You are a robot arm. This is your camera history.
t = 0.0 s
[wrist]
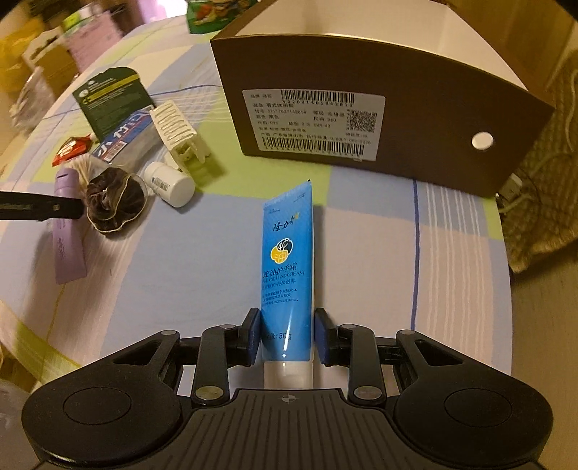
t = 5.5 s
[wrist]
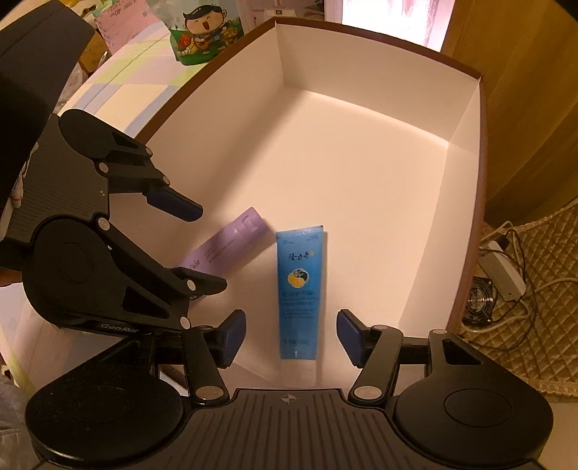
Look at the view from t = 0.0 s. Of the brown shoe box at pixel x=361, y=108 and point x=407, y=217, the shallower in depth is the brown shoe box at pixel x=361, y=108.
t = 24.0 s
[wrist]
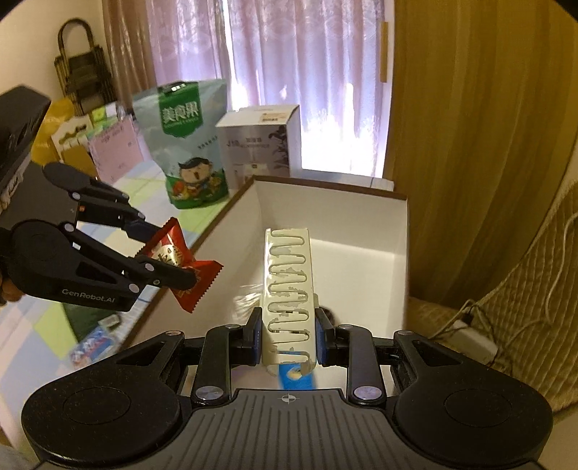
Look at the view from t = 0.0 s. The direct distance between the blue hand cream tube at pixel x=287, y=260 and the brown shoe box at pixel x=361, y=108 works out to 113 millimetres.
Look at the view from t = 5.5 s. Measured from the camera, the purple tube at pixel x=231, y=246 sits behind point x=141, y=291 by 125 millimetres.
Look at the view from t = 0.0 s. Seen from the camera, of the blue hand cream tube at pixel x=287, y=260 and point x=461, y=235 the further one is point x=461, y=235.
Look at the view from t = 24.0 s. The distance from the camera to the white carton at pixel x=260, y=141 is 433 millimetres.
